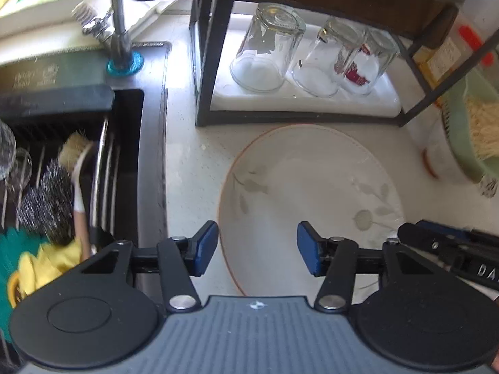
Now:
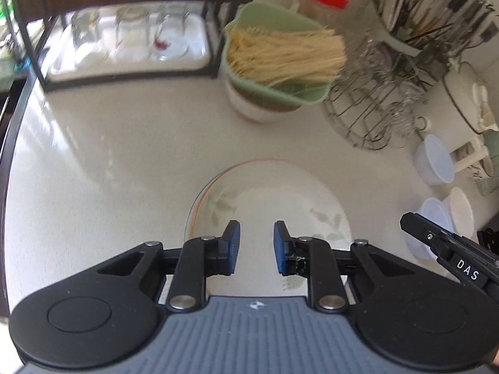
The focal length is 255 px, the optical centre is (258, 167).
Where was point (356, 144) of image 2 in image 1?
[483, 193]
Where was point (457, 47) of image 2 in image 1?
out of view
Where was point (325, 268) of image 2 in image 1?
on the gripper
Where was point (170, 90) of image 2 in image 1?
[371, 141]
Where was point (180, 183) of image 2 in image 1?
hidden
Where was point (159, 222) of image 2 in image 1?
hidden
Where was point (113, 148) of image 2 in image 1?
[340, 225]
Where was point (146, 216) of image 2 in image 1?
hidden
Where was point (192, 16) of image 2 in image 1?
hidden
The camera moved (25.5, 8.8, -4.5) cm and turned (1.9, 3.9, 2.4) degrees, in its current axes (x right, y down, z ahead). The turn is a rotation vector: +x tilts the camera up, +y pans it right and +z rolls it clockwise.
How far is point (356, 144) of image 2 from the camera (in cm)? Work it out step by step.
Same point in image 1: (483, 193)
Lens distortion: too large to triangulate
Depth by eye ≈ 42.9 cm
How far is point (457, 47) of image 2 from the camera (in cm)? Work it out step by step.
Same point in image 1: out of view, so can't triangulate
Depth by eye ≈ 45.2 cm
